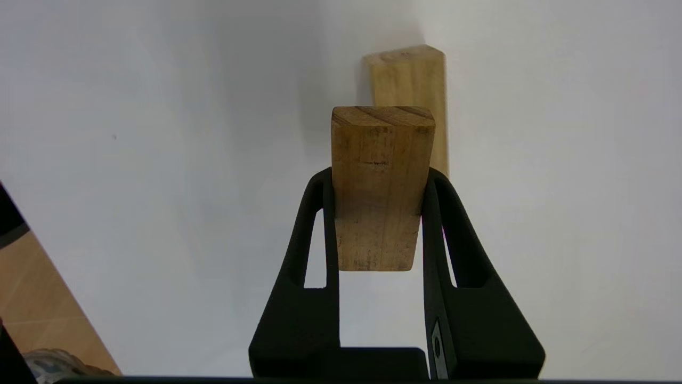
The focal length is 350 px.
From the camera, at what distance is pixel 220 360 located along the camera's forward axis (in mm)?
345

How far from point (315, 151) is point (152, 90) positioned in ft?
0.391

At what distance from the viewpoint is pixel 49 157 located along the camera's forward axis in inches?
9.59

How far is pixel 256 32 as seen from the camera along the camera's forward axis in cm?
22.5

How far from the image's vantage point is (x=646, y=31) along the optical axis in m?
0.251

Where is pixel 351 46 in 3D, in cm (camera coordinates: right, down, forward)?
(0.7, -10.0, 23.5)

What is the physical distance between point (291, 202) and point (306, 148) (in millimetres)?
48

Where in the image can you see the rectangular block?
(381, 187)

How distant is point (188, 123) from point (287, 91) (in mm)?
74

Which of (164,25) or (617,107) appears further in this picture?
(617,107)

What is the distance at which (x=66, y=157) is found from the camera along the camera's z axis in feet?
0.804

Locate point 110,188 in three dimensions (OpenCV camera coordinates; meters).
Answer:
(-0.174, -0.003, 0.258)

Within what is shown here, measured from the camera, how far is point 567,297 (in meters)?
0.360

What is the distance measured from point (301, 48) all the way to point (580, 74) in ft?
0.690

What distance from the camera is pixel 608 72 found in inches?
10.29

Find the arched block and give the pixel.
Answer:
[411,75]

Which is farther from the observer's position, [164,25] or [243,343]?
[243,343]

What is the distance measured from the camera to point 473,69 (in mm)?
250
